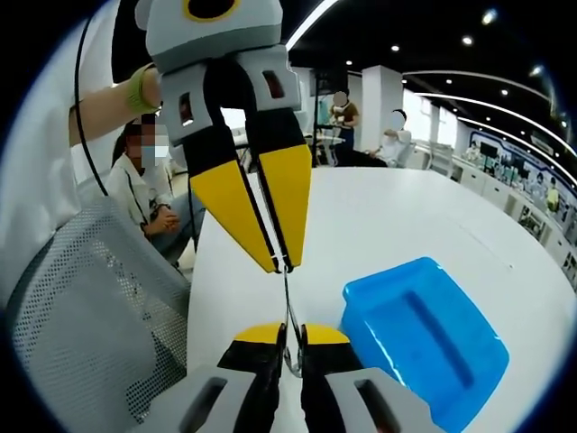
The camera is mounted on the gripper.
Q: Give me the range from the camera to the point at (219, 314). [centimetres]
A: Around 18.2 centimetres.
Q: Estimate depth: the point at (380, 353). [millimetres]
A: 105 millimetres or so.
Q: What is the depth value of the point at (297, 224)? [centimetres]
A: I'd say 7.2 centimetres.
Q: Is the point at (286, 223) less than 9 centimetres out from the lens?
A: yes
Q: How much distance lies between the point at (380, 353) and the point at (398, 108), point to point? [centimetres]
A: Around 412.8 centimetres, point to point.
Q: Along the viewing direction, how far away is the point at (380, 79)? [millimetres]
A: I'd estimate 2386 millimetres.
